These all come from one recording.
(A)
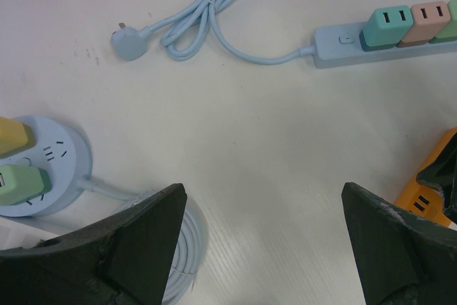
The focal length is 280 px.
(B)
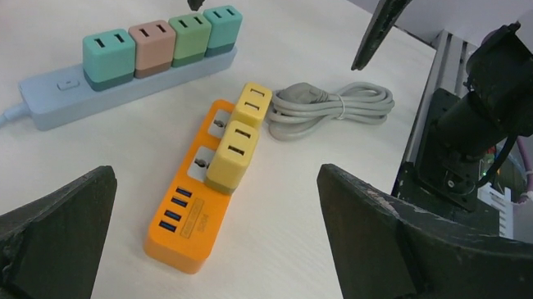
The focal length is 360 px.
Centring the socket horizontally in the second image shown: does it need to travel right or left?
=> right
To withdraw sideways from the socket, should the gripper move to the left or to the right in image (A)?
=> left
